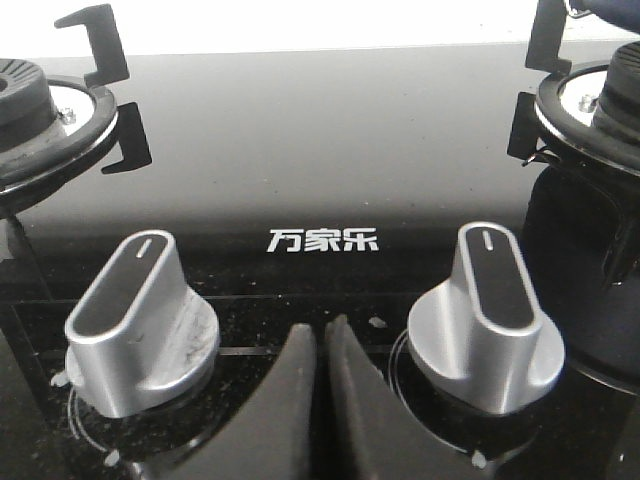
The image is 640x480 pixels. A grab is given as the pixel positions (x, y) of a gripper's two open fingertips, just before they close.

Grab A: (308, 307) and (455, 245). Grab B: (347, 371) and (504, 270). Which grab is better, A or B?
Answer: B

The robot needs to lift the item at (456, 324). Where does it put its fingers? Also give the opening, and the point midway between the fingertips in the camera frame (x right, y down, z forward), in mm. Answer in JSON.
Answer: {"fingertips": [[373, 322], [601, 387]], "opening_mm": 65, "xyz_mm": [47, 39, 147]}

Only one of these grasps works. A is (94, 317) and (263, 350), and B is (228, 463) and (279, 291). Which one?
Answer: A

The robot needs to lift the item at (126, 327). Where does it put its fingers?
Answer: [[71, 451], [198, 280]]

